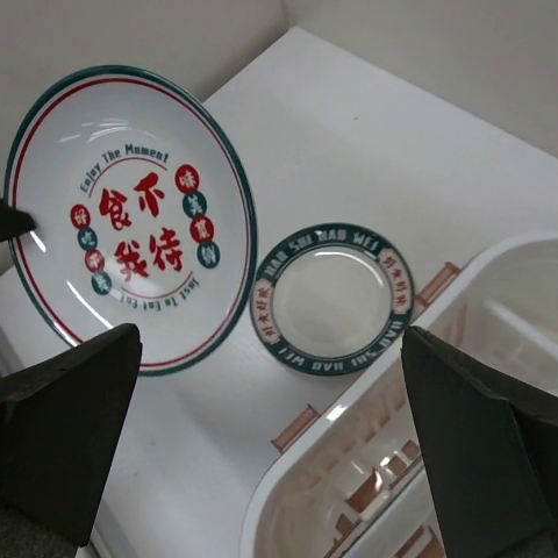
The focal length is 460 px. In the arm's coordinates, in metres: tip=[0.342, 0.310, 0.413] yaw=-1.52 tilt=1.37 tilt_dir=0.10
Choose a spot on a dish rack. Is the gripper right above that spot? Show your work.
Dish rack: at (549, 307)
Spot straight below the gripper: (354, 453)
Gap right in the image ≈ 0.187 m
Gap up in the image ≈ 0.119 m
Image right, in the arm's axes = (cos(yaw), sin(yaw)) = (cos(-1.52), sin(-1.52)) = (0.051, -0.999)
Image up, in the arm's axes = (-sin(yaw), cos(yaw)) = (0.999, 0.051)
Move = gap right × image right + gap up × image up = 0.187 × (0.051, -0.999) + 0.119 × (0.999, 0.051) = (0.128, -0.181) m
New position = tip + move = (0.342, 0.310) + (0.128, -0.181) = (0.470, 0.129) m
Length of the move = √(0.128² + (-0.181)²) = 0.222 m
Lined up (within 0.02 m)? 0.222 ≥ 0.02, so no
